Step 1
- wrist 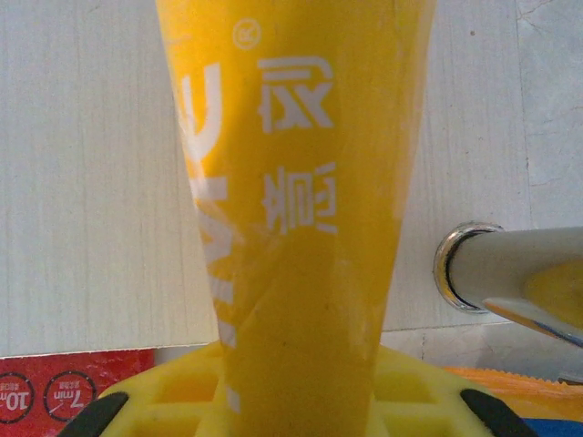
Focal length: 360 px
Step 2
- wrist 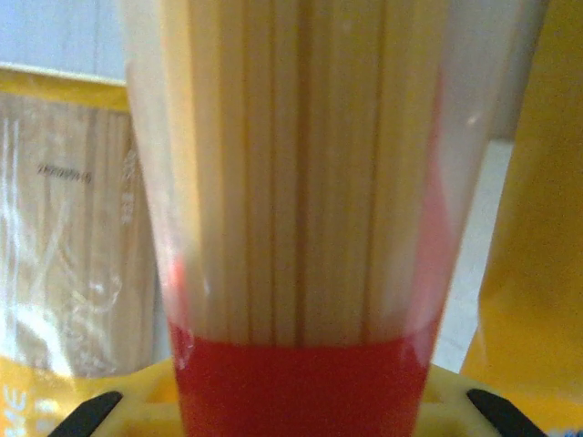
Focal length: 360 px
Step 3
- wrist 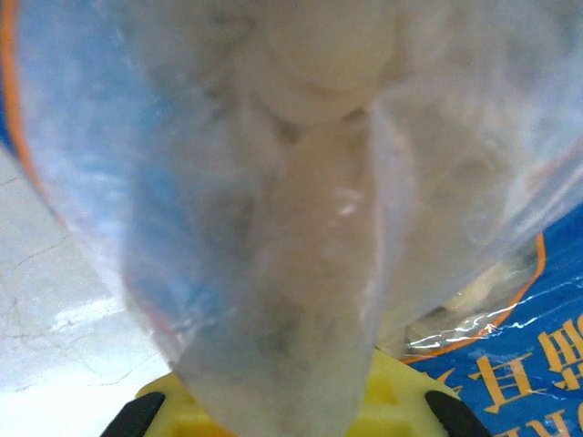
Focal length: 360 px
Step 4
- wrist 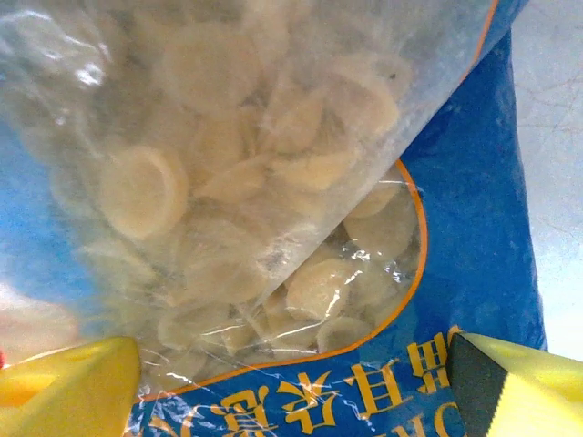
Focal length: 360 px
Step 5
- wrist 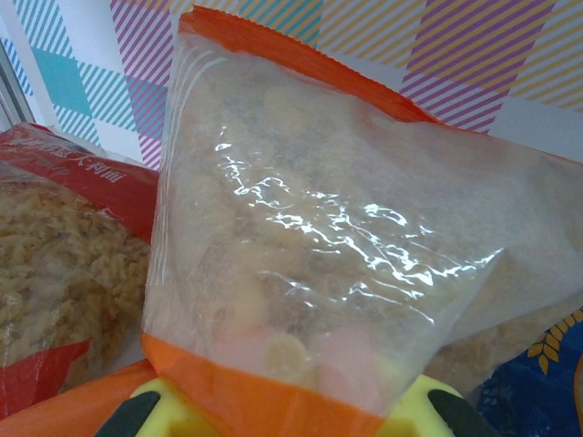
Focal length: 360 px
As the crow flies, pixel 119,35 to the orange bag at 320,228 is 42 centimeters.
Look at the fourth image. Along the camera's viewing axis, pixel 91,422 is 7 centimeters out.
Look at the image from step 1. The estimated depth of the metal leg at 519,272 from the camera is 9 centimeters.
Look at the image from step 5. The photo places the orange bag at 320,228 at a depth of 15 centimeters.
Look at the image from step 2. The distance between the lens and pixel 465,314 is 17 centimeters.
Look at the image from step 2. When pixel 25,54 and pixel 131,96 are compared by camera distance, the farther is pixel 131,96.
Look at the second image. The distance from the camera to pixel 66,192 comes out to 15 centimeters.
